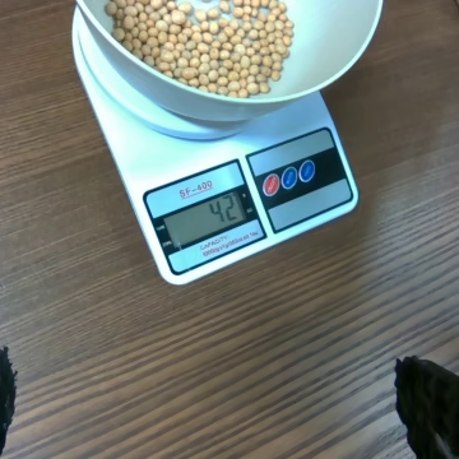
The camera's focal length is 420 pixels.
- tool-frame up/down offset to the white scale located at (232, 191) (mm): down by 23
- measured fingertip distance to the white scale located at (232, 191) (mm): 183
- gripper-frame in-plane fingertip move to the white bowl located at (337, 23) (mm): right by 72 / up by 75
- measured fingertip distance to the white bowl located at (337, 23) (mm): 225
